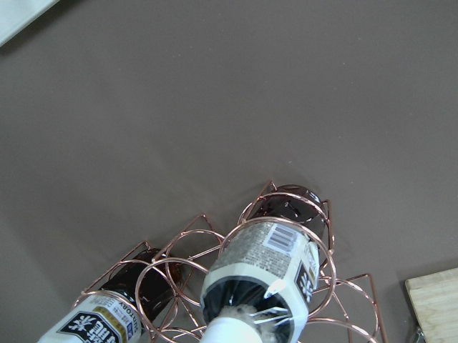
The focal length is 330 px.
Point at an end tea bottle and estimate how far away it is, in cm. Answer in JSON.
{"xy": [260, 285], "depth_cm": 17.6}
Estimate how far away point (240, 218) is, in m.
0.361
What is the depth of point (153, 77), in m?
0.327
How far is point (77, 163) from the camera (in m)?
0.376
